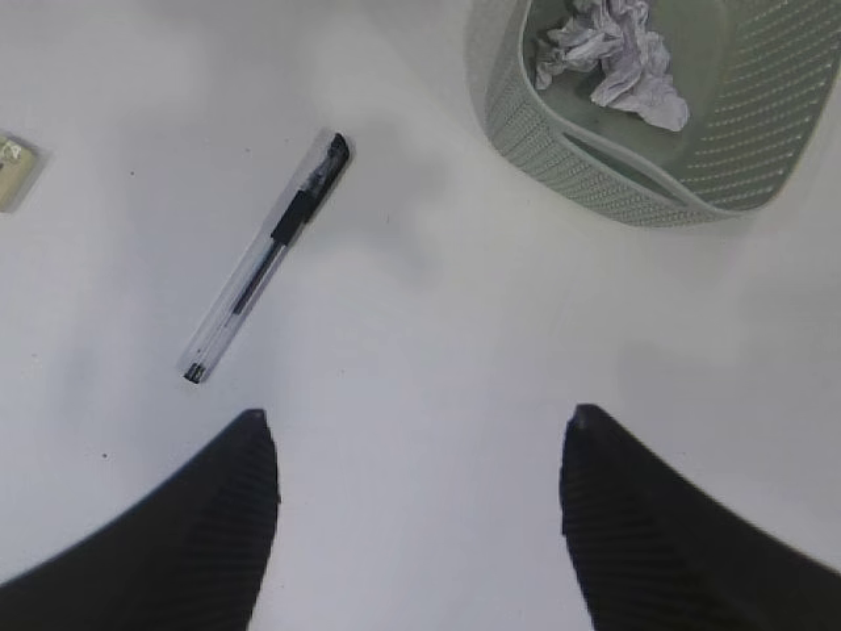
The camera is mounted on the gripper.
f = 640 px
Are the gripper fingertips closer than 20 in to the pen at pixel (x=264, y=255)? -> Yep
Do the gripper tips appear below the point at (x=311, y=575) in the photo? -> Nope
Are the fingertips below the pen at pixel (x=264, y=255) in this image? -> Yep
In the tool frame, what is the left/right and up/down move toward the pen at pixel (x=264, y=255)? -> Left by 3.0 in; down by 2.0 in
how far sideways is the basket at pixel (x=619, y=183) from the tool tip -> Right by 4.0 in
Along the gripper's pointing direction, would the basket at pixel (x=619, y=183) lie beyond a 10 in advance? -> Nope
